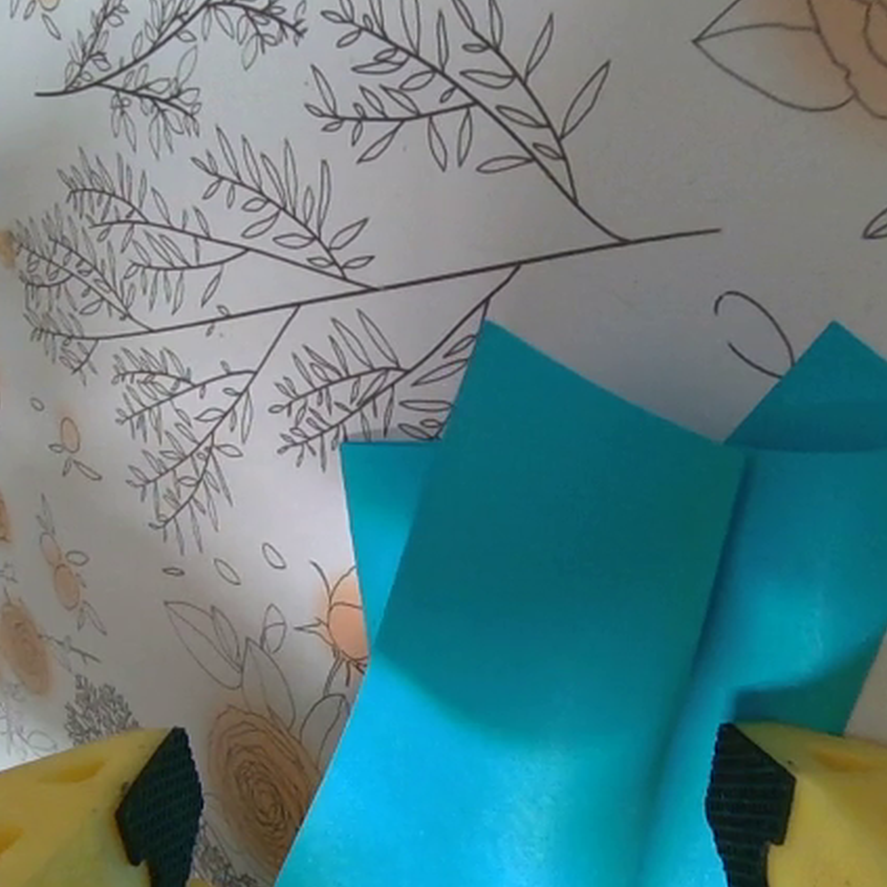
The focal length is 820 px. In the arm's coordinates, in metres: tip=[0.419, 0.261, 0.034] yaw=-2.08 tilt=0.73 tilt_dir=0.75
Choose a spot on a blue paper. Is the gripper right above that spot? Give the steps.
Blue paper: at (477, 823)
Where the gripper would land: (464, 758)
Offset right in the picture ≈ 0.000 m
Offset up in the picture ≈ -0.009 m
Picture right, in the arm's axes = (cos(yaw), sin(yaw)) = (cos(-2.08), sin(-2.08)) = (-0.487, -0.873)
Picture up, in the arm's axes = (-sin(yaw), cos(yaw)) = (0.873, -0.487)
Move = offset right * picture right + offset up * picture up = 0.000 * (-0.487, -0.873) + (-0.009) * (0.873, -0.487) = (-0.008, 0.004) m
Target = tip + move = (0.419, 0.261) + (-0.008, 0.004) = (0.411, 0.265) m
Distance to move = sqrt((-0.008)^2 + 0.004^2) = 0.009 m
Lined up (within 0.02 m)? 0.009 < 0.02, so yes
